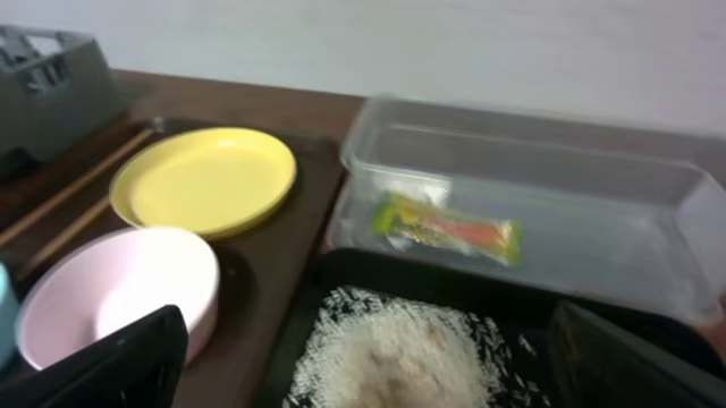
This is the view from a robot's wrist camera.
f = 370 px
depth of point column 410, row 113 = 35.5 cm.
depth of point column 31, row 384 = 6.2 cm.
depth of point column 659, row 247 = 33.9 cm.
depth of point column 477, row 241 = 32.3 cm.
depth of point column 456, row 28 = 49.3 cm.
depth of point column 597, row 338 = 7.3 cm.
